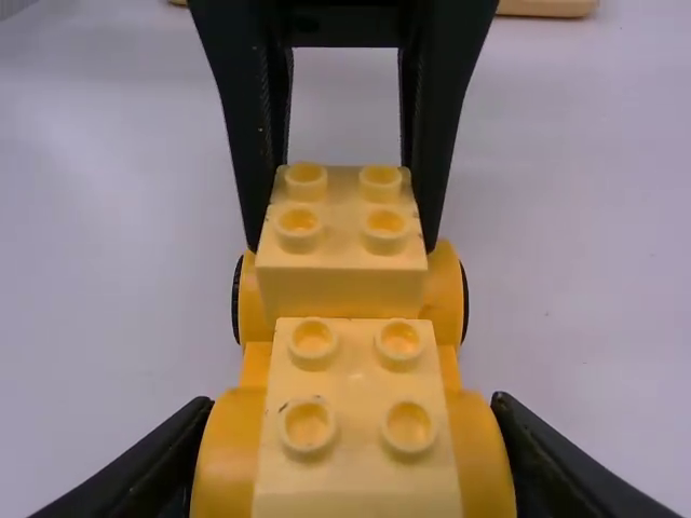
* **distance pixel x=71, y=23 to the studded yellow block at x=343, y=285:** 35.8 centimetres.
* **spatial distance pixel x=553, y=330 to pixel x=600, y=300:** 2.4 centimetres.
* **farthest of the studded yellow block at x=343, y=285 and pixel x=600, y=300:** Pixel x=600, y=300.
* **pixel x=479, y=222 depth (from camera):** 16.8 centimetres.
* **camera depth of pixel x=71, y=23:** 31.4 centimetres.
* **foreground pick, pixel x=491, y=433 vs pixel x=572, y=324:** Pixel x=491, y=433.
